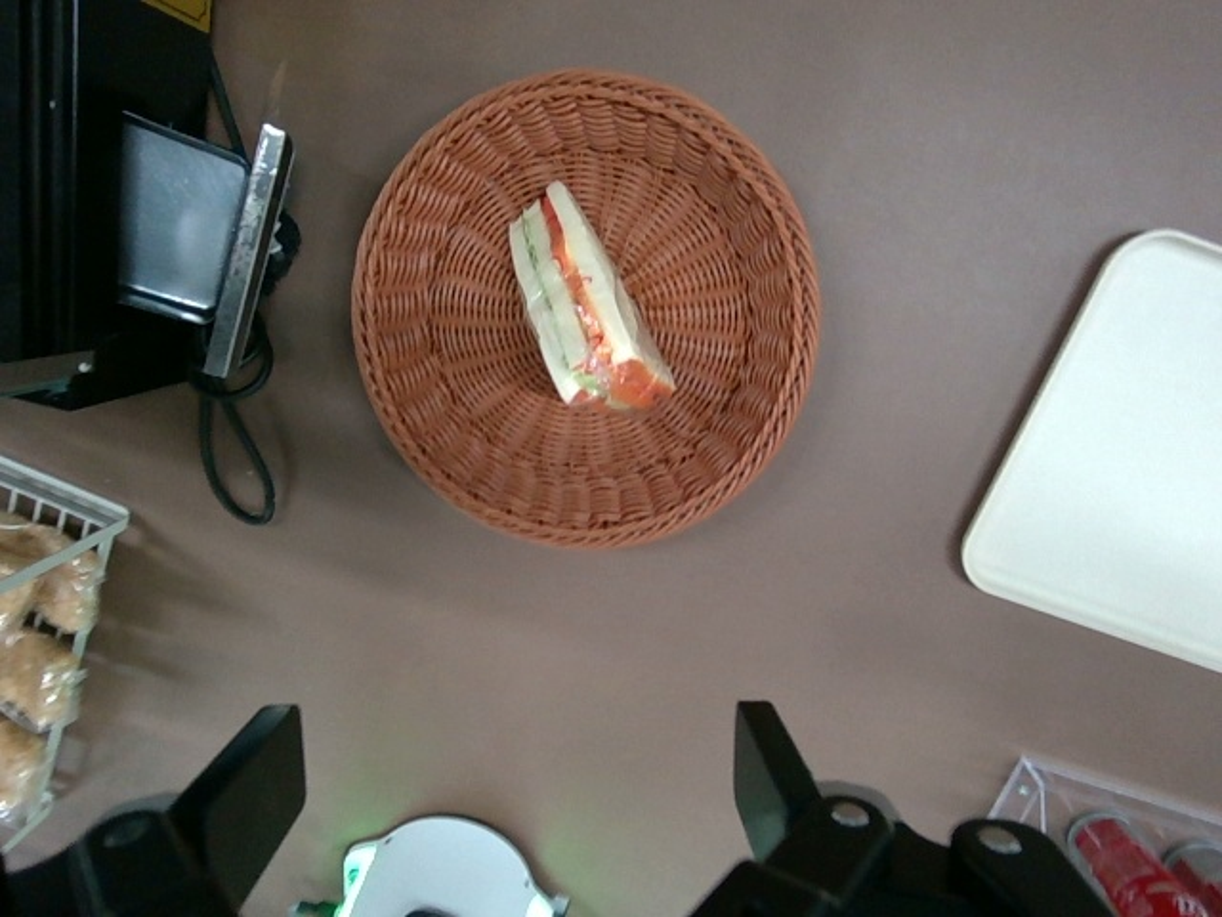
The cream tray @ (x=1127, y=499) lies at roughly 52.3 cm from the camera.
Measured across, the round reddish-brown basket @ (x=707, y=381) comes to 29.0 cm.
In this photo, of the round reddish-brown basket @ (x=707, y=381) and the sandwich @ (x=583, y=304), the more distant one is the round reddish-brown basket.
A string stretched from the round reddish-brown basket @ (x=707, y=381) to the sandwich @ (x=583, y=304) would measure 13.0 cm.
